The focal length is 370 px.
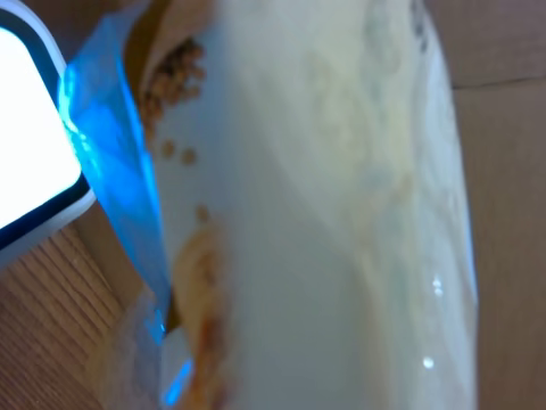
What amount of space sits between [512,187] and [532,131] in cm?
3.6

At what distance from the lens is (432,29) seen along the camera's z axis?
7.24 inches

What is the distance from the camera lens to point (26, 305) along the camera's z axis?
22.1 cm

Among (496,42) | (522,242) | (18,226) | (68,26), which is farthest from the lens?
(522,242)

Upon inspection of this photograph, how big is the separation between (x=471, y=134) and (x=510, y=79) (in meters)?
0.034

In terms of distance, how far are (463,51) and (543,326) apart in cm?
22.9

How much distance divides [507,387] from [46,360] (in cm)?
37.6

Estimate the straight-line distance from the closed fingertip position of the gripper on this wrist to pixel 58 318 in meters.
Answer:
0.209

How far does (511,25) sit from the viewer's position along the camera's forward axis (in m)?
0.179

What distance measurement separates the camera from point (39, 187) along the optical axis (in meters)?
0.144

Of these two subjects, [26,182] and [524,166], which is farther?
[524,166]

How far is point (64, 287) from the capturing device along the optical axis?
0.250 metres

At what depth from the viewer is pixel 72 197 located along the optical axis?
0.511 feet

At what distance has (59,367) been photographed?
0.240 m

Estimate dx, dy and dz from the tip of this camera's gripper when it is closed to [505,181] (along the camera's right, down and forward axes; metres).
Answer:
(0.143, -0.049, 0.129)

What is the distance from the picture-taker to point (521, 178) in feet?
0.727

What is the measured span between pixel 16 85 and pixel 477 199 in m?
0.248

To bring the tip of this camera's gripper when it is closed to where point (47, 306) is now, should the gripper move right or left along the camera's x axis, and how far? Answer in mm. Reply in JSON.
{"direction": "left", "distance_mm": 144}

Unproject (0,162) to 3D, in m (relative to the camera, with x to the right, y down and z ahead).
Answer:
(-0.097, -0.015, 0.131)

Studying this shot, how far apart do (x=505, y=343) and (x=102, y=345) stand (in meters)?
0.321

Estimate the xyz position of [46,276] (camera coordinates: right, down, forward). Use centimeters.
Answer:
(-14.6, 4.6, 23.7)

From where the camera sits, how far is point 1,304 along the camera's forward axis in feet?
0.676

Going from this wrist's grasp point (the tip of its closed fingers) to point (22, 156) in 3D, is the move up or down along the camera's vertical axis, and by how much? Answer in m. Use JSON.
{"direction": "up", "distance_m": 0.052}

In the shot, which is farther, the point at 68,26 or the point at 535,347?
the point at 535,347

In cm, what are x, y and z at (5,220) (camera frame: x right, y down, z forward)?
(-9.7, 0.6, 13.4)

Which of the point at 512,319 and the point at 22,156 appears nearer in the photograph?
the point at 22,156

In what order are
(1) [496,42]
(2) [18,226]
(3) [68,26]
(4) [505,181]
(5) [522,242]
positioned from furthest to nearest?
(5) [522,242] > (4) [505,181] > (3) [68,26] > (1) [496,42] > (2) [18,226]
